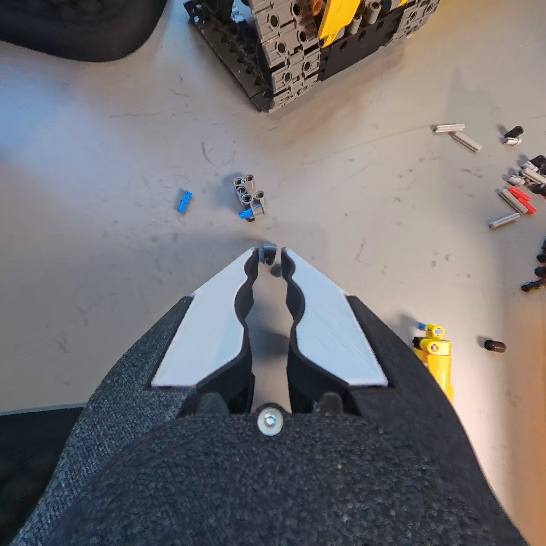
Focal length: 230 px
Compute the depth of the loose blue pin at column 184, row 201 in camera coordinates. roughly 158 mm
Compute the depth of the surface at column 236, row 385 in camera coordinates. roughly 72 mm
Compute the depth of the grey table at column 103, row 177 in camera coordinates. roughly 163 mm
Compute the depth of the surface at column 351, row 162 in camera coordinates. roughly 178 mm
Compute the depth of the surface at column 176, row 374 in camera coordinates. roughly 65 mm
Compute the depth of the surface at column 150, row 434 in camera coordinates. roughly 49 mm
